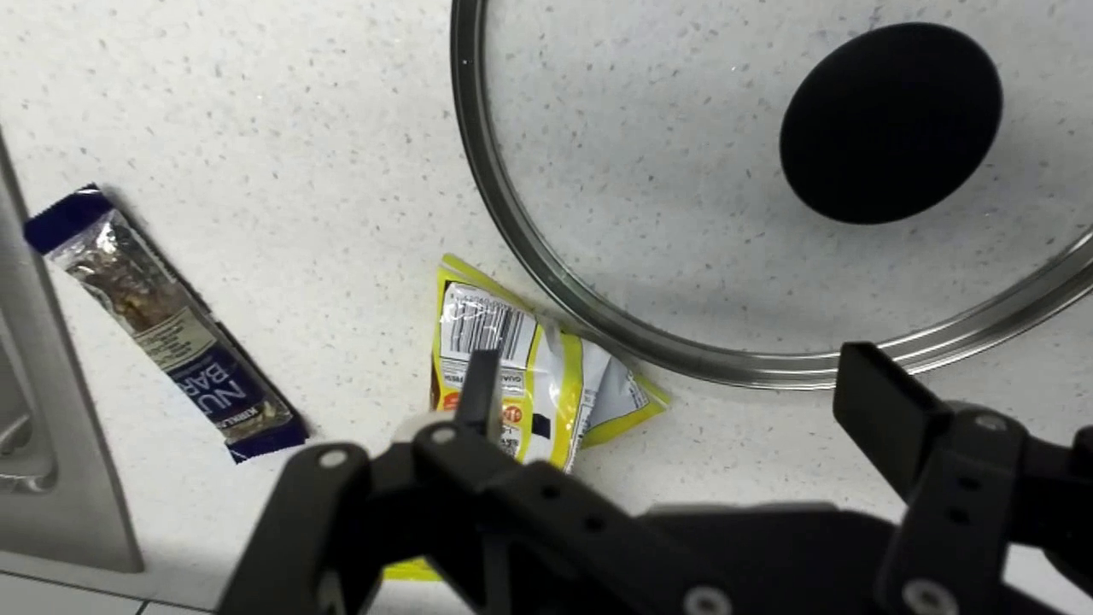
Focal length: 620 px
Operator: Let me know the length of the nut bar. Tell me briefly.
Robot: Roughly 0.165 m at its longest.
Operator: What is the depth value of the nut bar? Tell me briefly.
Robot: It's about 0.308 m away.
